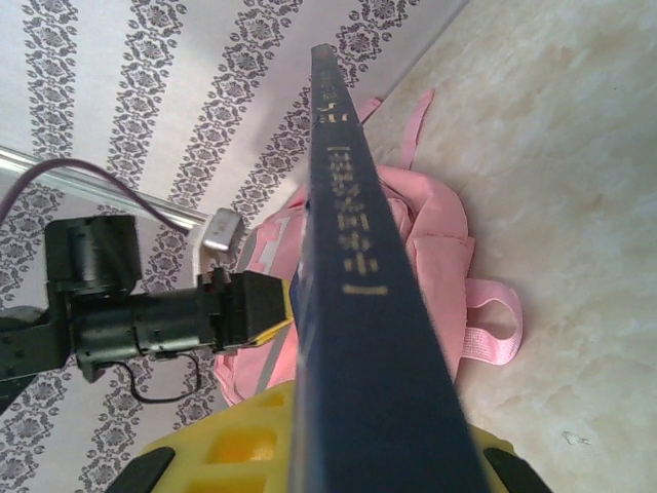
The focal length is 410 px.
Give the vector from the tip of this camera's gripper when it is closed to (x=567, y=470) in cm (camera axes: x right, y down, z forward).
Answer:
(14.3, 9.7, 14.7)

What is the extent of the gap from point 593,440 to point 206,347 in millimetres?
279

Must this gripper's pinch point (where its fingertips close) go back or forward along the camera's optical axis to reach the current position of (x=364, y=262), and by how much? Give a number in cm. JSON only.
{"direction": "back", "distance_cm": 3.1}

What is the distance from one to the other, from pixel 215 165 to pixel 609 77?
2.298 feet

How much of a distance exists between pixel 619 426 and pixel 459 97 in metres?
0.355

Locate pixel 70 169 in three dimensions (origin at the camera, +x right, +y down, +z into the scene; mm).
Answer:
(-555, -174, 860)

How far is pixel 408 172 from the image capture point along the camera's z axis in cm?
43.5

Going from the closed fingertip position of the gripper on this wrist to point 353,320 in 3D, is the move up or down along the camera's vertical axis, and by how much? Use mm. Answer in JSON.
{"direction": "up", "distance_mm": 26}

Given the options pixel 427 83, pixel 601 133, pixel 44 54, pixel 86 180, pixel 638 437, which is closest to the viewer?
pixel 638 437

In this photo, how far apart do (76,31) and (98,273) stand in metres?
0.491

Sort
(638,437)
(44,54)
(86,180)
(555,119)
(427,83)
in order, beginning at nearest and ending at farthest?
1. (638,437)
2. (555,119)
3. (427,83)
4. (44,54)
5. (86,180)

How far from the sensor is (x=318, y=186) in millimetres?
80

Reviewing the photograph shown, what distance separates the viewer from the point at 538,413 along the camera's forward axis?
266 mm

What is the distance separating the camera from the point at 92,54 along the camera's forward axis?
632 millimetres

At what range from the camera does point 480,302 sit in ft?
1.026

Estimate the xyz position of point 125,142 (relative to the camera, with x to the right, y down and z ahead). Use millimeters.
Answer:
(-400, -214, 790)

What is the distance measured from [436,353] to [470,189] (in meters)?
0.370

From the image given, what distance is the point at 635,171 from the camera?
25.7cm

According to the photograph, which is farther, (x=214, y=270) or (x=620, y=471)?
(x=214, y=270)

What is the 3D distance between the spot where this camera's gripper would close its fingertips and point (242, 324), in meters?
0.258

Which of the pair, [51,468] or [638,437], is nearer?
[638,437]

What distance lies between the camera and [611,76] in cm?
29.2

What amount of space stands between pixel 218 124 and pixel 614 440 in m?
0.717

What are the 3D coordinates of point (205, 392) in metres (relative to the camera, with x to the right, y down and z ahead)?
(-0.256, 0.296, 0.838)

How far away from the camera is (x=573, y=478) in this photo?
236mm

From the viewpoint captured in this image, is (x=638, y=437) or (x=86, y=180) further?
(x=86, y=180)

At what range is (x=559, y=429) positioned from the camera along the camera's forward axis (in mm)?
250
